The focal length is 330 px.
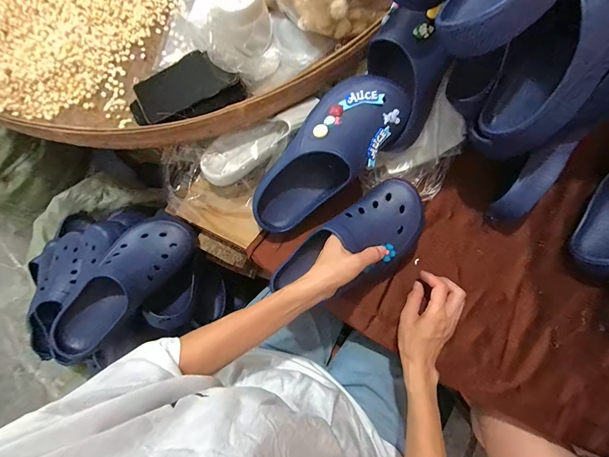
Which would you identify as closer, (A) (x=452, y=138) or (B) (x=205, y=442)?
(B) (x=205, y=442)

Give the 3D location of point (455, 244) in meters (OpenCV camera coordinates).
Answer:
(0.248, 0.026, 0.538)

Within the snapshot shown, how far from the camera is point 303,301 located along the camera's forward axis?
415mm

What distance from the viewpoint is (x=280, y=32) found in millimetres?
630

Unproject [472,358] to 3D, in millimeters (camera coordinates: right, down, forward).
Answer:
(253, 195, 491)

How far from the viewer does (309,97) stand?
1.760 feet

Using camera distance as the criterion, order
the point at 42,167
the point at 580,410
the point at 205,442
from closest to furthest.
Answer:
the point at 205,442, the point at 580,410, the point at 42,167

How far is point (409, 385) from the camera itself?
438 millimetres

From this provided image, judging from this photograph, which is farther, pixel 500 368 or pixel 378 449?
pixel 378 449

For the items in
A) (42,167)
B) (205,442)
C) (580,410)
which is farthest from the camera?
(42,167)

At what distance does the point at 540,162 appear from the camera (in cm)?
46.6

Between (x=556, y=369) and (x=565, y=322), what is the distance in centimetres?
7.2

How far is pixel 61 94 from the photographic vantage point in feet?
2.027

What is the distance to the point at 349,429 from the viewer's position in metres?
0.502

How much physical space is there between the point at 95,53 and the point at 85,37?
4.0cm

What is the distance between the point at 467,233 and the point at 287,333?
36.1 cm

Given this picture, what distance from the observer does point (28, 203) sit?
1186 mm

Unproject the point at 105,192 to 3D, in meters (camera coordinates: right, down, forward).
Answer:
(-0.603, -0.109, 0.992)

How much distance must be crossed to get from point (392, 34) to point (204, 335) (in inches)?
19.05

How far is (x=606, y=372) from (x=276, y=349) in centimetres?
49.9

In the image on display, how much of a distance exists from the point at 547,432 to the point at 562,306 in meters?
0.185

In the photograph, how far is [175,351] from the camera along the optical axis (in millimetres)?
398
